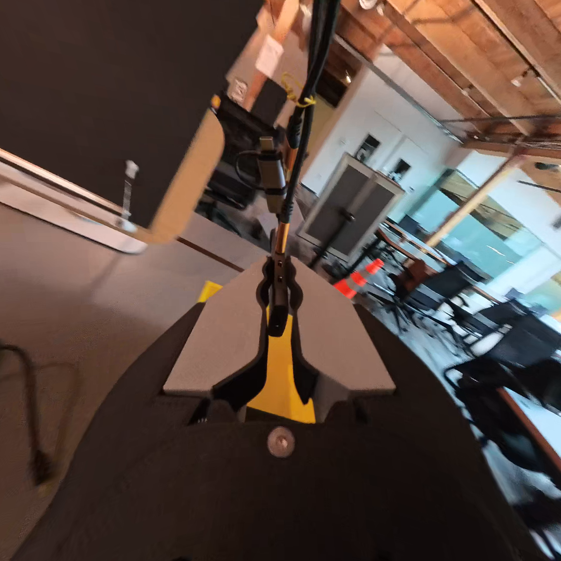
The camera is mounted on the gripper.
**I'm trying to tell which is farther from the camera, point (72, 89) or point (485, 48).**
point (485, 48)

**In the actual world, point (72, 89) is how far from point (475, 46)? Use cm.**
592 centimetres

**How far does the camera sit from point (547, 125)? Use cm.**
413 centimetres

